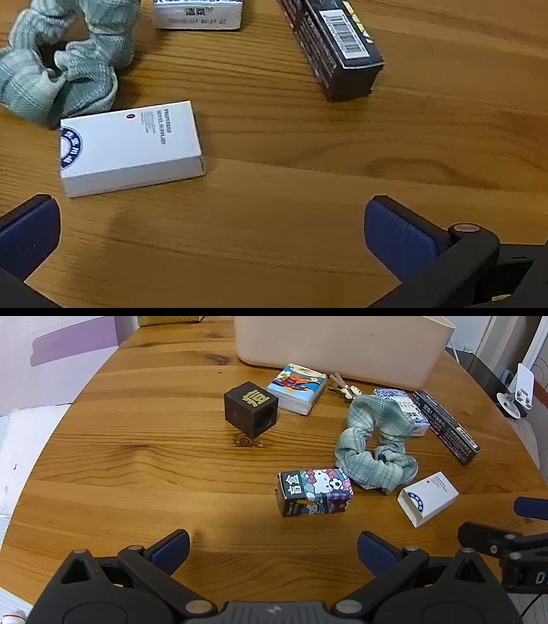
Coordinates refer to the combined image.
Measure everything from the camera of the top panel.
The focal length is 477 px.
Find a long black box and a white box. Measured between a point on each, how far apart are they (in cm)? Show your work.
Long black box: pixel (321, 16), depth ≈ 23.2 cm
White box: pixel (129, 150), depth ≈ 19.3 cm
Difference in the image plane ≈ 10.7 cm
Depth difference = 23.2 - 19.3 = 3.9 cm
Total distance = √(difference in the image plane² + depth difference²) = √(10.7² + 3.9²) = 11.4 cm
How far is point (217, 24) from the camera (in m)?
0.253
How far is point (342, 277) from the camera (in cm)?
17.2
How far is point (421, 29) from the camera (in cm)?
26.2
